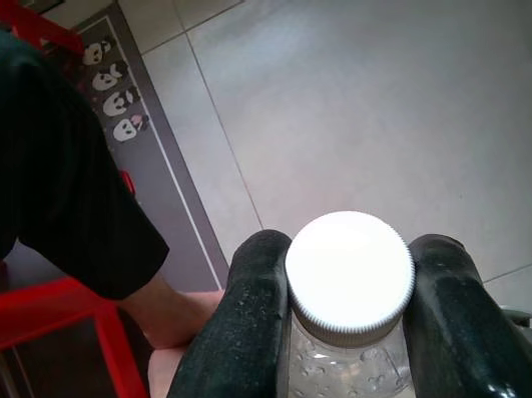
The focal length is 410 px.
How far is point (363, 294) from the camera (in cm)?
8.0
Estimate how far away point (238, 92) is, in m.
0.718
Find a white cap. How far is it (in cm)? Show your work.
Position in the image: (349, 264)
Edges: (339, 212), (364, 344)
Size in the image = √((364 - 339)² + (344 - 212)²) = 134 px
Actual size ≈ 2.9 cm
Distance = focal length · actual size / size in the image = 410 · 2.9 / 134 = 8.9 cm
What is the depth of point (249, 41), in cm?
71.5
